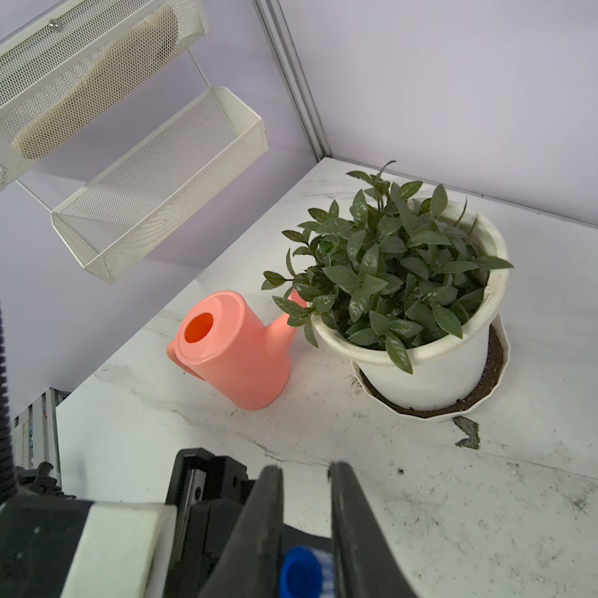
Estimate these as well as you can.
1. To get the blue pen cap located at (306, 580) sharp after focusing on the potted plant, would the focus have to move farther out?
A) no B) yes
A
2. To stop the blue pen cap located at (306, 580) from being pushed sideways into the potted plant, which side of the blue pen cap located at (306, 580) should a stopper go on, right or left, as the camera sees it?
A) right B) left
A
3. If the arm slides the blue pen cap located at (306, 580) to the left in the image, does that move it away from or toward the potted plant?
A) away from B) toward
A
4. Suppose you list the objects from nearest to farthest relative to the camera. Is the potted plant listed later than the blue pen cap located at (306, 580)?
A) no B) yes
B
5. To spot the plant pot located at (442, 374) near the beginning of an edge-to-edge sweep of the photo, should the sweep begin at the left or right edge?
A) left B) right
B
